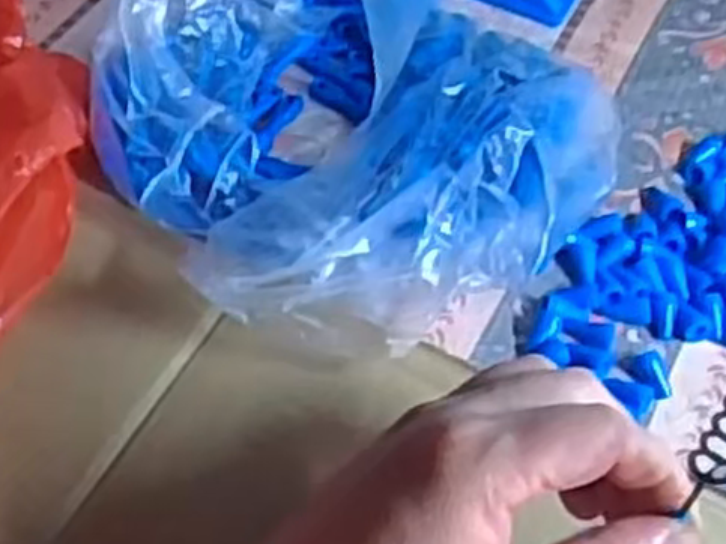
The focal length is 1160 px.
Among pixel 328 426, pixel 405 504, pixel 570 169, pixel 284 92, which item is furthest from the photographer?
pixel 284 92

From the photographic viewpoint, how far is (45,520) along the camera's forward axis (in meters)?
0.350

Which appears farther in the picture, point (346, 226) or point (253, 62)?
point (253, 62)

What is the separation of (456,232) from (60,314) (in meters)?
0.137

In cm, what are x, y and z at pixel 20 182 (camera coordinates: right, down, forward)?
(-11.6, -3.0, 38.5)

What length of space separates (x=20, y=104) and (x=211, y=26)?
0.285ft

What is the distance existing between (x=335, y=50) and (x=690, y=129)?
152mm

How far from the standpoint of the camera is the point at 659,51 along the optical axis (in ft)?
1.737

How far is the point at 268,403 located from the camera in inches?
14.99

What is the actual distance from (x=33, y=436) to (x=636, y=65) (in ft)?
1.018

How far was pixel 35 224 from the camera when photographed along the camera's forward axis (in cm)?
38.9

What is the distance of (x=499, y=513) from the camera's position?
28.7 centimetres

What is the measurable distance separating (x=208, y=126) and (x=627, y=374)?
0.565 ft

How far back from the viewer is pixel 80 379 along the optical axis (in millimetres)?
379

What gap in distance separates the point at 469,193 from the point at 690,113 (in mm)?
151

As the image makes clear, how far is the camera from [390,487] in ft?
0.958

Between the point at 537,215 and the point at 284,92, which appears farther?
the point at 284,92

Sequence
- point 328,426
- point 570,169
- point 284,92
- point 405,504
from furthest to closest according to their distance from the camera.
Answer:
point 284,92
point 570,169
point 328,426
point 405,504

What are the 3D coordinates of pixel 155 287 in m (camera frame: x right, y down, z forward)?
(-0.073, 0.006, 0.404)

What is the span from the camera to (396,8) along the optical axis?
18.09 inches

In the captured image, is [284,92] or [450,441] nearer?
[450,441]

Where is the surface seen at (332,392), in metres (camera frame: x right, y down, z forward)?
(-0.010, 0.040, 0.382)

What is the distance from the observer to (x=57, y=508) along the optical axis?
0.352 meters
